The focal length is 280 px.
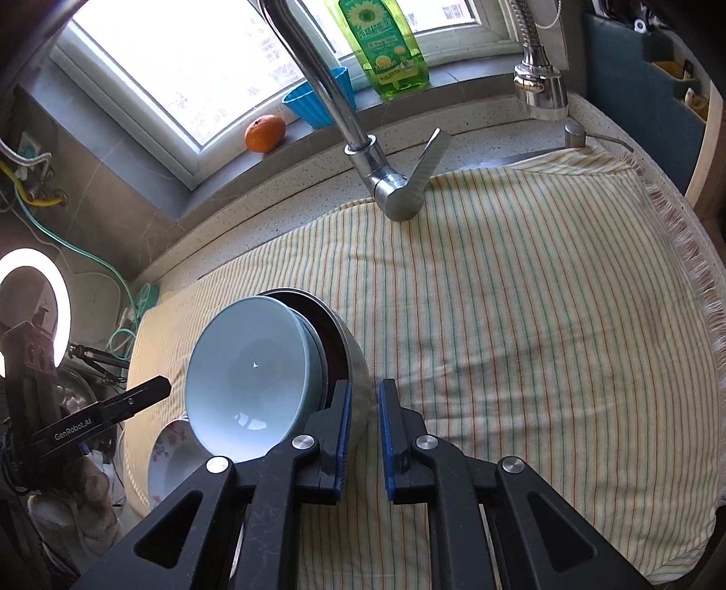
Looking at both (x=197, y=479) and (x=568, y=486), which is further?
(x=568, y=486)

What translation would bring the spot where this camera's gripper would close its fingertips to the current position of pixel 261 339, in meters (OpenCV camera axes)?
(-0.063, -0.023, 0.031)

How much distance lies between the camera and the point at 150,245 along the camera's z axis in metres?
0.518

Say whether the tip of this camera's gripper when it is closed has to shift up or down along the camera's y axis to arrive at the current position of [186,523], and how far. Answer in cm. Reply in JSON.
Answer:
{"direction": "down", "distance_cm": 1.7}

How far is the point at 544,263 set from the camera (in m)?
0.195

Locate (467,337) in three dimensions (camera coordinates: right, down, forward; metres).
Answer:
(0.077, 0.017, 0.202)

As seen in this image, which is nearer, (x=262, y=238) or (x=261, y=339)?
(x=261, y=339)

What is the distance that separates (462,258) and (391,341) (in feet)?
0.309

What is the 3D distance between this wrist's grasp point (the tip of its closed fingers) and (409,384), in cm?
8.5

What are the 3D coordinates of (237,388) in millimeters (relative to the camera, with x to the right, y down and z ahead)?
(-81, 46, 161)

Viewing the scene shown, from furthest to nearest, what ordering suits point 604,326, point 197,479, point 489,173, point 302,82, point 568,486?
1. point 302,82
2. point 489,173
3. point 604,326
4. point 568,486
5. point 197,479

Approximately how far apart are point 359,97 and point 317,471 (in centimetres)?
49.5

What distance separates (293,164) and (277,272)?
0.701 feet

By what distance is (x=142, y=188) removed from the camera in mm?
391

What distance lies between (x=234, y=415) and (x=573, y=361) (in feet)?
0.763

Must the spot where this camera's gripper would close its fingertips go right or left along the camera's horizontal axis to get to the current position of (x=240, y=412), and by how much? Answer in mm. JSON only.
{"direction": "left", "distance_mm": 77}

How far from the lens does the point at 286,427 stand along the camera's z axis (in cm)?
13.9

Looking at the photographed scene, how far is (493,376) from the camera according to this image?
0.184 metres

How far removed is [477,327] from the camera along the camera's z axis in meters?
0.202

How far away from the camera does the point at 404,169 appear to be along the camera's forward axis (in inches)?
14.23

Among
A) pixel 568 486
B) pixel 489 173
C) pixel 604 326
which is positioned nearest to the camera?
pixel 568 486

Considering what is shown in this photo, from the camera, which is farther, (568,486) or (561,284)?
(561,284)

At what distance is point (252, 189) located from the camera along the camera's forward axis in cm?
43.6

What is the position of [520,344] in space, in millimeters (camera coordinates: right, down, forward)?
(113, 21, 182)

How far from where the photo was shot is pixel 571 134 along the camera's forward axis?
20.9 centimetres

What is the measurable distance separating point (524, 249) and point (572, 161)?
0.485 feet

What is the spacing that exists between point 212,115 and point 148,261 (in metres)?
0.400
